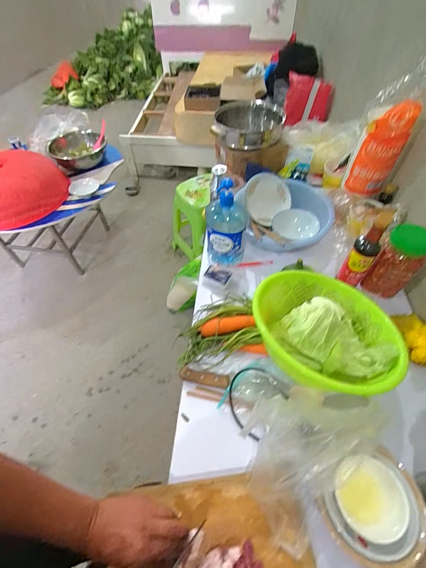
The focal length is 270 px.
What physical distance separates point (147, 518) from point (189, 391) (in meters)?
0.246

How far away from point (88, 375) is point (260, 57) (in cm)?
260.0

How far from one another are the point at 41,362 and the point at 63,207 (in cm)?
86.1

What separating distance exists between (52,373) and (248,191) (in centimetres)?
137.4

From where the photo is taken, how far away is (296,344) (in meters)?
0.576

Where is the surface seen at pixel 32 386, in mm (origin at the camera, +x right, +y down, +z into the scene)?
(-950, 538, 1397)

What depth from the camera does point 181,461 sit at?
54.5 centimetres

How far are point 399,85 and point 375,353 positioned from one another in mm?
647

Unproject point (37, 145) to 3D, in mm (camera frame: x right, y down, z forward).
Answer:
(-1060, -835, 1603)

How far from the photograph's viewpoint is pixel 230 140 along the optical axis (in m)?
1.053

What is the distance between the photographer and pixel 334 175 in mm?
1021

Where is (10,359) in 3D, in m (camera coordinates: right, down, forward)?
(-1.141, 0.426, 1.498)

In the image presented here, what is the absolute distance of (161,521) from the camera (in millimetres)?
418

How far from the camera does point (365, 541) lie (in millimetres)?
422

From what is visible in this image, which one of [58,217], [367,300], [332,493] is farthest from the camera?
[58,217]

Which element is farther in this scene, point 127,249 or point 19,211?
point 127,249

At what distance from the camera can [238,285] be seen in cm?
80.7

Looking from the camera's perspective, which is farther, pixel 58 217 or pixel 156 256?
pixel 156 256

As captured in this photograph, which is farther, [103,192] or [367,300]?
[103,192]

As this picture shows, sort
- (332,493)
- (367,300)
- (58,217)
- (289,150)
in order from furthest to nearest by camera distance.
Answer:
1. (58,217)
2. (289,150)
3. (367,300)
4. (332,493)

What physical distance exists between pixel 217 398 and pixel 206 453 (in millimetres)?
108

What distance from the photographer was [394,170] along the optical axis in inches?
33.20

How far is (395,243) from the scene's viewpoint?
67.2 cm
